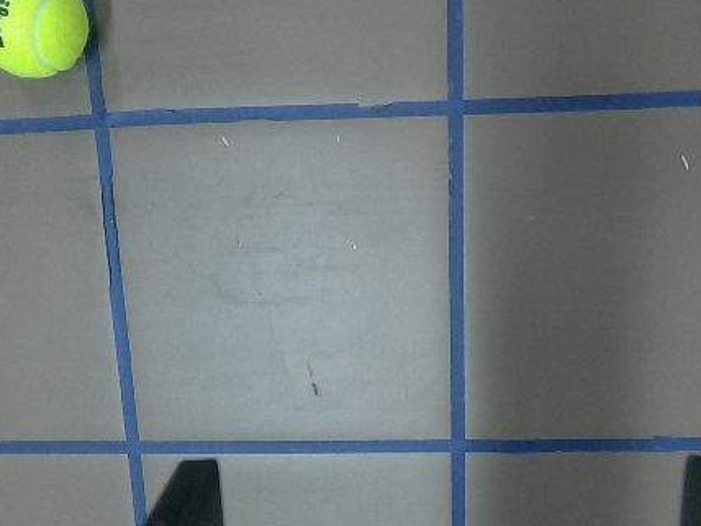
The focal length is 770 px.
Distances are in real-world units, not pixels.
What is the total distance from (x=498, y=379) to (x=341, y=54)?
0.805ft

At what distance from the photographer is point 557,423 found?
53.5 cm

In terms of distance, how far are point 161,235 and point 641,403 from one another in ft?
1.17

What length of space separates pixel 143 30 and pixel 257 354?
23.2cm

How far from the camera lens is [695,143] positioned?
0.49 metres

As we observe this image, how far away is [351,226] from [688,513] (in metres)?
0.40

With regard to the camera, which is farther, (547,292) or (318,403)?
(318,403)

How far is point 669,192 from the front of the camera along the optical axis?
0.50 metres

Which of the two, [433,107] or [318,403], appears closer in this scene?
[433,107]

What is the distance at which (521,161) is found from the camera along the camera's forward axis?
50.4 centimetres

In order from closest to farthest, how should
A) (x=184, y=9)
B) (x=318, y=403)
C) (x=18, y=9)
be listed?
(x=18, y=9), (x=184, y=9), (x=318, y=403)

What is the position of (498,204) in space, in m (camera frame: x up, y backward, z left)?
(0.040, -0.511, -0.099)

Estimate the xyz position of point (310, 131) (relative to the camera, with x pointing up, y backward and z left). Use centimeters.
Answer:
(8.7, -51.7, 2.6)

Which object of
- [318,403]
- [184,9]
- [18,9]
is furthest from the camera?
[318,403]

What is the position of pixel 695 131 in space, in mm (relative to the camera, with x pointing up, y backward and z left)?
(85, -487, -223)

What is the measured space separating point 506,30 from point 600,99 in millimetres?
75

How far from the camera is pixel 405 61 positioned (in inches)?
19.71

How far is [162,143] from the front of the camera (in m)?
0.53

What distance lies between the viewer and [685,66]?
1.577 ft

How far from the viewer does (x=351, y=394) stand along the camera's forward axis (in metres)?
0.55

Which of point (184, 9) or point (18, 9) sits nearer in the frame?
point (18, 9)

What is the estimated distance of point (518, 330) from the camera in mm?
526

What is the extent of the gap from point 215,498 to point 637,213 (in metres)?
0.43
